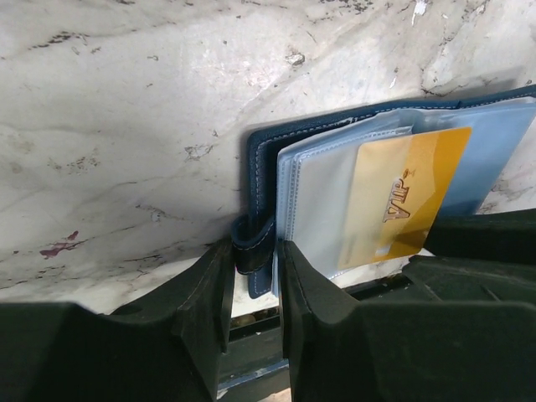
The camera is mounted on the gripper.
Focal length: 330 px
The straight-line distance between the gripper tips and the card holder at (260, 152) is 4.9 cm.
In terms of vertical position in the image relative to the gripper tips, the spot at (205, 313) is further down.
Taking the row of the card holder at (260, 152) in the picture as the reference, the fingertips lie below it.
